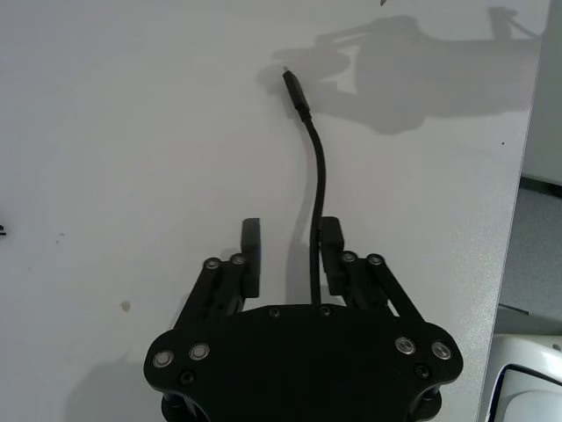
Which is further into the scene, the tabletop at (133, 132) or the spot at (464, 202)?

the tabletop at (133, 132)

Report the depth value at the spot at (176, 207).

~21.0 cm

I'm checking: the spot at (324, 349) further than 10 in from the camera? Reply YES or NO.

NO

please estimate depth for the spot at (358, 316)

~11.8 cm

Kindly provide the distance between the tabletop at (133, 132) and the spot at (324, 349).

~19.8 cm

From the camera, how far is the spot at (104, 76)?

~25.9 cm

